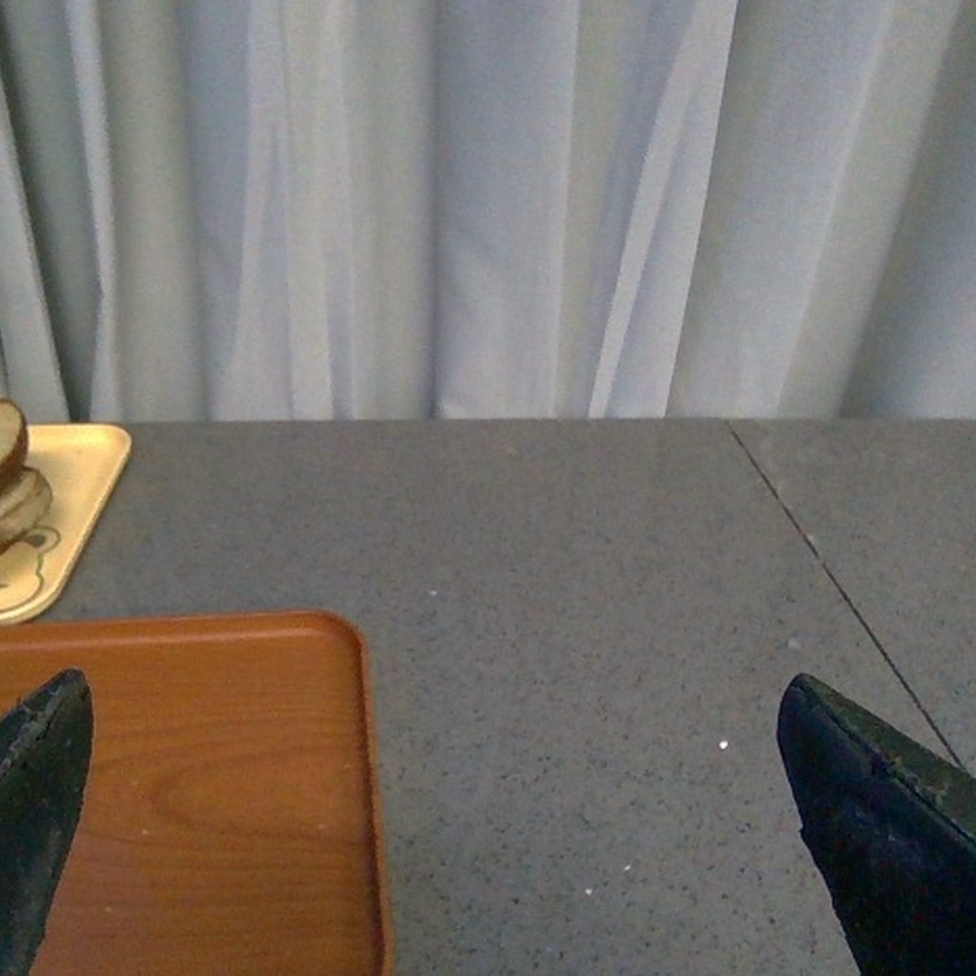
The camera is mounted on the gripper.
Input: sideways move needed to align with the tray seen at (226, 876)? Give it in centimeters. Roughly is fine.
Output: 7 cm left.
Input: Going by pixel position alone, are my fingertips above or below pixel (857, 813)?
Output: Above.
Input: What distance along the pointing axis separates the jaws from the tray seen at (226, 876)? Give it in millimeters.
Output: Roughly 144 mm.
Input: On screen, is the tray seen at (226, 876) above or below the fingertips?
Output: Below.
